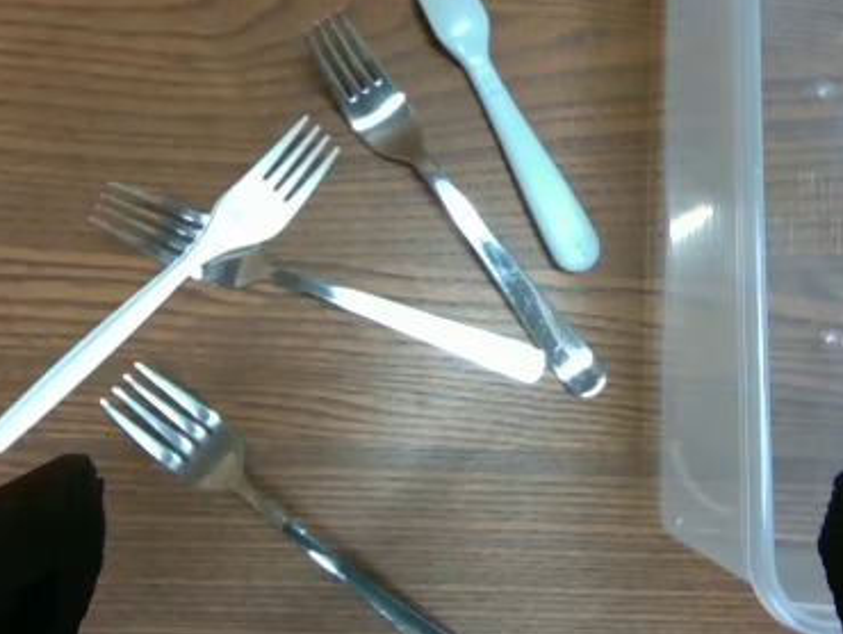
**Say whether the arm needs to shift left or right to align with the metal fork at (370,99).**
left

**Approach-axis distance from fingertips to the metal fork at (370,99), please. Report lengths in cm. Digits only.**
23.7

